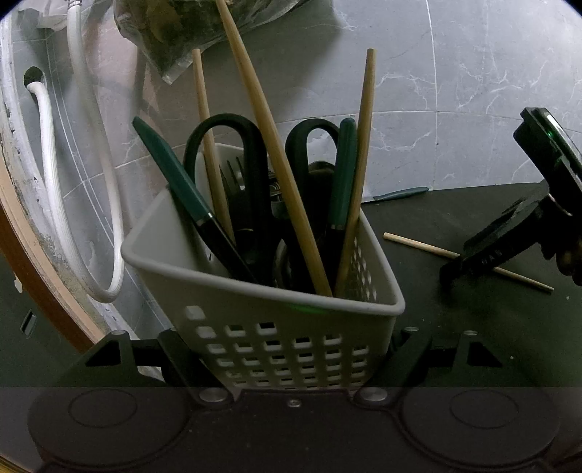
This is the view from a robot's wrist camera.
Prompt: between the point at (238, 352) and the marble wall seen at (454, 73) which is further from camera
Reply in plain English.
Response: The marble wall seen at (454, 73), I'd say.

Prompt: between the point at (150, 336) and the point at (515, 290) which is further from camera
Reply in plain English.
Response: The point at (150, 336), I'd say.

Prompt: between the point at (479, 178) and the point at (119, 154) which is further from camera
Reply in plain English.
Response: The point at (479, 178), I'd say.

Prompt: What depth would a depth sensor at the camera report for the point at (414, 209)? Answer in inches. Reply in plain English.
Response: 15 inches or so.

Prompt: From the camera, how far is the point at (90, 335)? Answer in inches. Reply in plain English.
Response: 15 inches from the camera.

